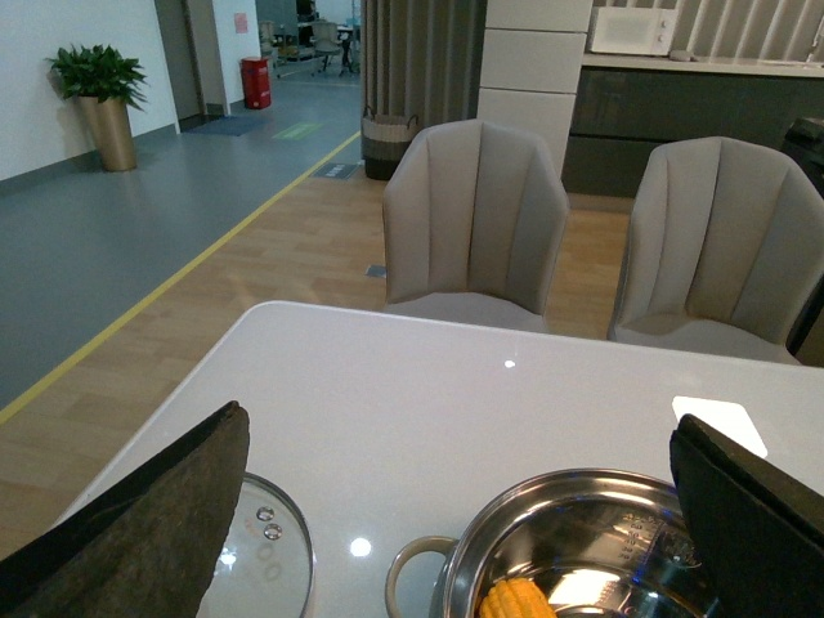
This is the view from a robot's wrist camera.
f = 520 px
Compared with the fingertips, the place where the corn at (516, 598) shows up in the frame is lower.
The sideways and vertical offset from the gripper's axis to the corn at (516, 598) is 6 cm to the right and 27 cm down.
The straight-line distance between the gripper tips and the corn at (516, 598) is 30 cm.
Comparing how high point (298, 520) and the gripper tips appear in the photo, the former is lower.
